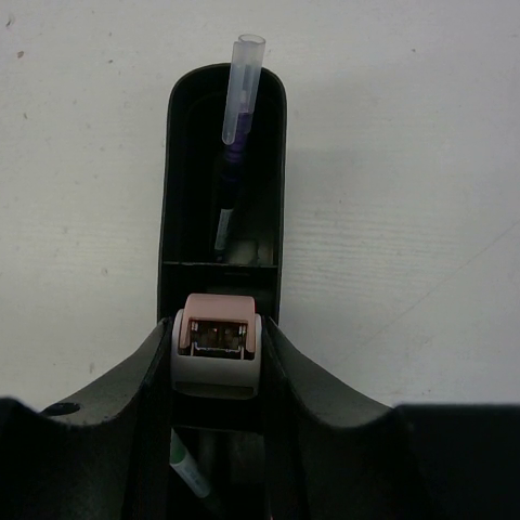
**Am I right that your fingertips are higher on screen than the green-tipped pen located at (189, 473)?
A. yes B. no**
A

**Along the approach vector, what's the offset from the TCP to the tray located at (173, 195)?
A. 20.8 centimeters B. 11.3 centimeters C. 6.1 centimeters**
C

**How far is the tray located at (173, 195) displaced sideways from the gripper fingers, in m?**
Left by 0.020 meters.

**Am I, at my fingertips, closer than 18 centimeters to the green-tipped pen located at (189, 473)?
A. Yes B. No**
A

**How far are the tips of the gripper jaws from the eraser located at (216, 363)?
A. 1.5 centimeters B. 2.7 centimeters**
B

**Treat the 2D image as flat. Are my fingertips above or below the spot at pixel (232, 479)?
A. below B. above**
B

